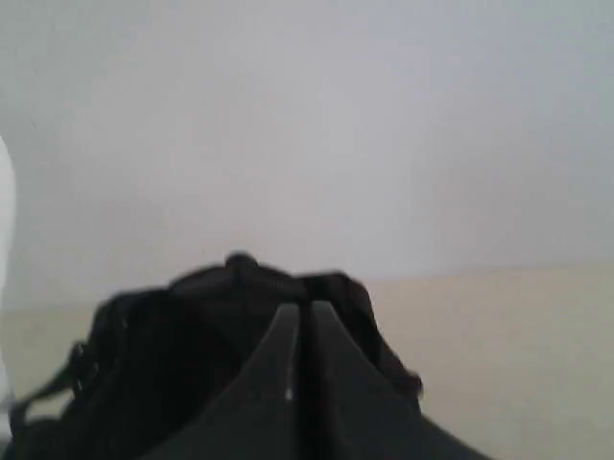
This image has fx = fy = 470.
How much extra depth does the point at [219, 201] have over the point at [273, 388]? Roughly is fine. Answer in a sentence. -> The extra depth of the point at [219, 201] over the point at [273, 388] is 610 mm.
what depth is the point at [141, 186] at
Roughly is fine. Answer in a sentence. -> The estimated depth of the point at [141, 186] from the camera is 689 mm.
Depth comparison between the point at [524, 432] and the point at [481, 215]: which is farther? Answer in a sentence. -> Between the point at [524, 432] and the point at [481, 215], the more distant from the lens is the point at [481, 215].
distance from the point at [141, 186] to the point at [332, 350]? Roughly is fine. Answer in a sentence. -> The vector from the point at [141, 186] to the point at [332, 350] has a length of 648 mm.
Distance between the point at [413, 316] and the point at [273, 388] please
Roughly is fine. Answer in a sentence. -> From the point at [413, 316] to the point at [273, 388] it is 582 mm.
Order the point at [413, 316] and the point at [332, 350] by distance to the camera: which is closest? Answer in a sentence. -> For the point at [413, 316] versus the point at [332, 350], closer to the camera is the point at [332, 350].
need distance the point at [481, 215] to the point at [219, 201]
Roughly is fine. Answer in a sentence. -> The vector from the point at [481, 215] to the point at [219, 201] has a length of 372 mm.
